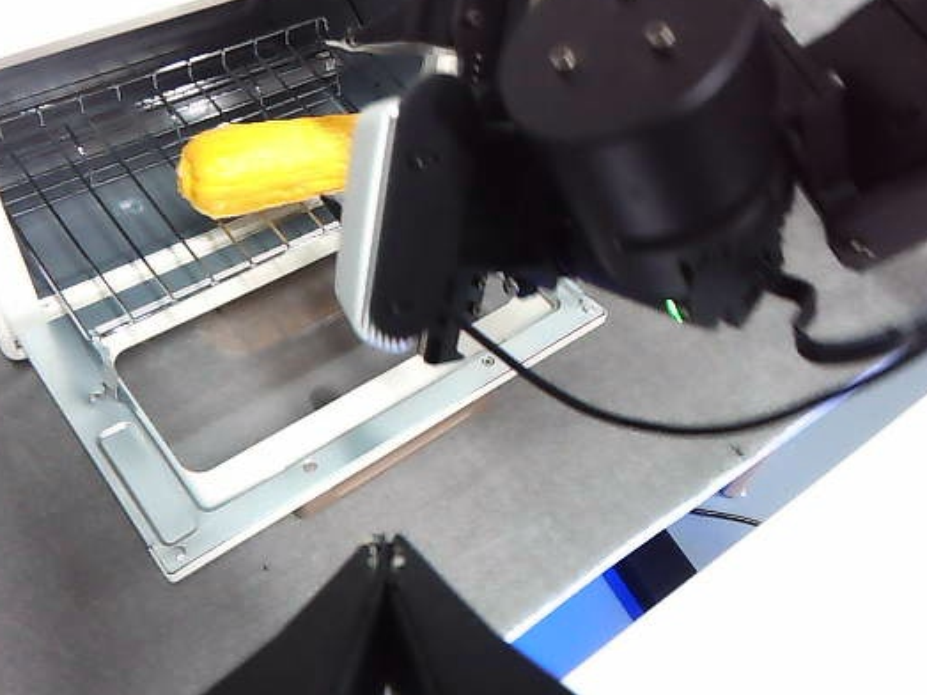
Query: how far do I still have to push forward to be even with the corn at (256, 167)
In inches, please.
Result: 12.5 in
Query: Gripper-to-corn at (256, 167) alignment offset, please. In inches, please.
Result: 2.6 in left, 1.5 in up
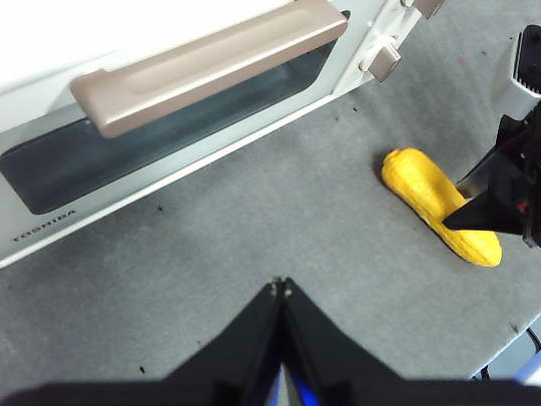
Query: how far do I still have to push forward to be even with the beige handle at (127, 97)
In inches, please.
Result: 3.4 in
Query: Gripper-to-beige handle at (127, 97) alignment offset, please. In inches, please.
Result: 2.5 in left, 1.8 in up
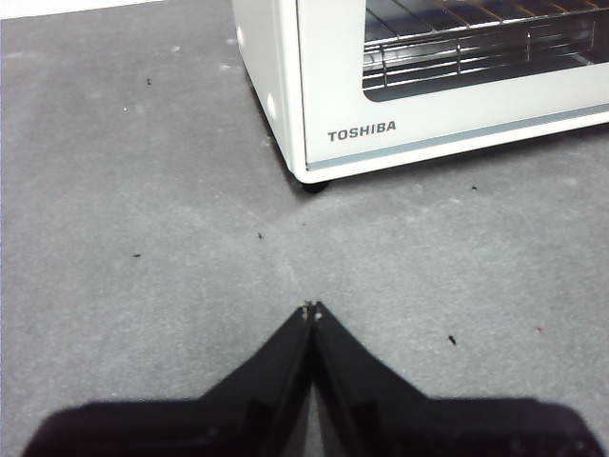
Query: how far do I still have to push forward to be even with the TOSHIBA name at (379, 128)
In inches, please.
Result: 5.7 in
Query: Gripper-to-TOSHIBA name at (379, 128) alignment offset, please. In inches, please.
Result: 1.5 in right, 1.5 in up
